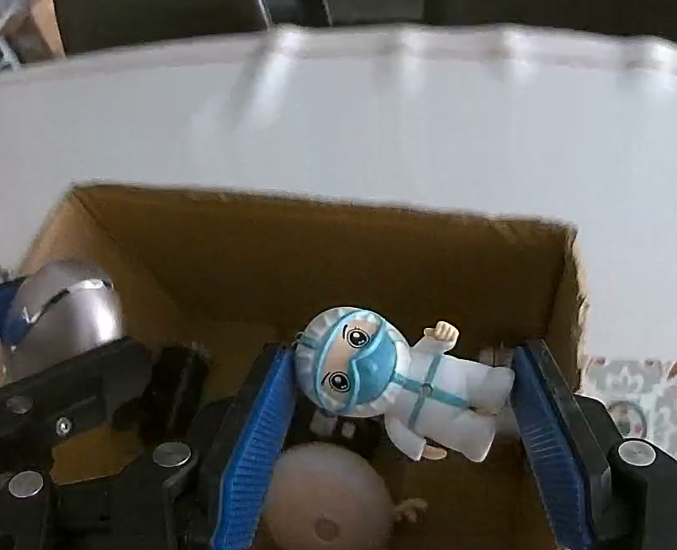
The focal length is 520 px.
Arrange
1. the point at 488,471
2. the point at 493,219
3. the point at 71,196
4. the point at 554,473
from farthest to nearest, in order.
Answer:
1. the point at 488,471
2. the point at 71,196
3. the point at 493,219
4. the point at 554,473

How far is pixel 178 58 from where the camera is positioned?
51.6cm

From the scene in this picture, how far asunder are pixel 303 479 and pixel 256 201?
0.134m

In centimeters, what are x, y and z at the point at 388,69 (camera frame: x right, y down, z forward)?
(4.2, -17.9, 42.7)

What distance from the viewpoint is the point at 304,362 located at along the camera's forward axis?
11.6 cm

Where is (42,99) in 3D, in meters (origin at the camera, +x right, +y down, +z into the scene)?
(-0.391, -0.212, 0.566)

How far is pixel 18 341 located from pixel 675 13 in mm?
663

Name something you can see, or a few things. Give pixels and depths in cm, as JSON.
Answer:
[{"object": "open cardboard box", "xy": [309, 223], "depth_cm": 19.7}, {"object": "round beige doll", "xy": [326, 509], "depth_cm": 23.1}]

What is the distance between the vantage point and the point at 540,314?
0.215 meters

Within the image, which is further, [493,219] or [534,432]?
[493,219]

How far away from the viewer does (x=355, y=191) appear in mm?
377

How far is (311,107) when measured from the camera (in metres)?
0.428

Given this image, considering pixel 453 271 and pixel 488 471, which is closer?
pixel 453 271

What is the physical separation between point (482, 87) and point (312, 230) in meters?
0.267

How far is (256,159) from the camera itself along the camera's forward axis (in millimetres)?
416

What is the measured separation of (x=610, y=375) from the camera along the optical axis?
273mm

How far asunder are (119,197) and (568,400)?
207 millimetres

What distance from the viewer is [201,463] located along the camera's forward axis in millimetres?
82
